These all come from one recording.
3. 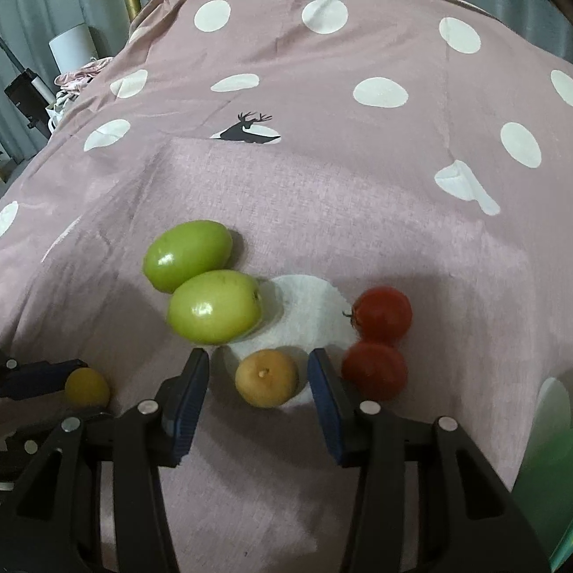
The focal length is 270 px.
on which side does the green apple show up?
Left.
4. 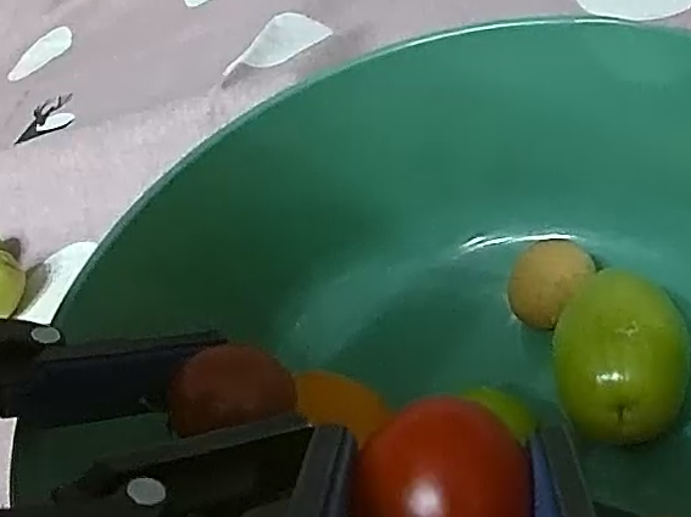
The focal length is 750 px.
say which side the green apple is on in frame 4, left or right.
Right.
